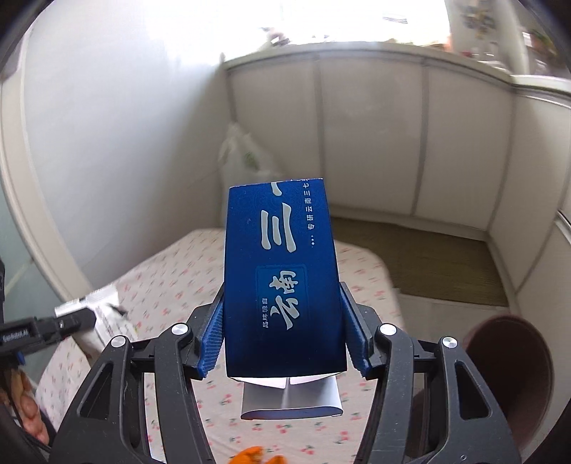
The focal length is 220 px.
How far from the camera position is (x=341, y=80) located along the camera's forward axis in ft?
2.171

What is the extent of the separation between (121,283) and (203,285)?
22.9 centimetres

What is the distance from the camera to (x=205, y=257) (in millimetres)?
475

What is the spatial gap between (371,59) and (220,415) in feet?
3.330

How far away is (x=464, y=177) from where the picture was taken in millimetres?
645

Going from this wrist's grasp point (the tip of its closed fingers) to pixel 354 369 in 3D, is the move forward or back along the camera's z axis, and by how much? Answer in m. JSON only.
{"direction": "forward", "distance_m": 0.114}

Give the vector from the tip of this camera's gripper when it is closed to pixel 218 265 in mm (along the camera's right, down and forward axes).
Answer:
(-143, 31, 322)

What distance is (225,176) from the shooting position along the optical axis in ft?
2.865

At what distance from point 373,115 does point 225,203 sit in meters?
0.718

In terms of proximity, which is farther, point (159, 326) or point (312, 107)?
point (312, 107)

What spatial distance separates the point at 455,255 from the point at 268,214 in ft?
3.122

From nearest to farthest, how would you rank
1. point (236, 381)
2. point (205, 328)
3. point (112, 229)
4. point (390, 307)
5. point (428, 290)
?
point (205, 328)
point (236, 381)
point (390, 307)
point (112, 229)
point (428, 290)

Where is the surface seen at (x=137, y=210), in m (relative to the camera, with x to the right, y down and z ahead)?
(-0.470, -0.075, 0.585)

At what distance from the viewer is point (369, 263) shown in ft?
1.348

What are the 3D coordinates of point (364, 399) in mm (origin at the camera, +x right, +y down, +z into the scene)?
(99, 209, 205)

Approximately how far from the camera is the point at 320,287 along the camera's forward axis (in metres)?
0.106

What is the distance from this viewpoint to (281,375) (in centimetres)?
8.5

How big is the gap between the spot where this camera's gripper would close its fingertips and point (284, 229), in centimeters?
4.0

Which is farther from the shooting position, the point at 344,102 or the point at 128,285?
the point at 344,102

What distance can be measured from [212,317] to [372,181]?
891mm

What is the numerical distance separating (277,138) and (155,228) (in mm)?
621

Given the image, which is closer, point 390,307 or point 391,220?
point 390,307

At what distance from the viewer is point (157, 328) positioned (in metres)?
0.317

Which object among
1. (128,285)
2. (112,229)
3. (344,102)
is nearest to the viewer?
(128,285)

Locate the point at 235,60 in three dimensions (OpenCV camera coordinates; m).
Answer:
(-0.224, -0.763, 0.733)

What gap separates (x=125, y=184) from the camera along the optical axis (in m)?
0.523

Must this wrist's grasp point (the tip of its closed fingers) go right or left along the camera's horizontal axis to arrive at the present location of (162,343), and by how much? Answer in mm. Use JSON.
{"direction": "left", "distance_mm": 46}
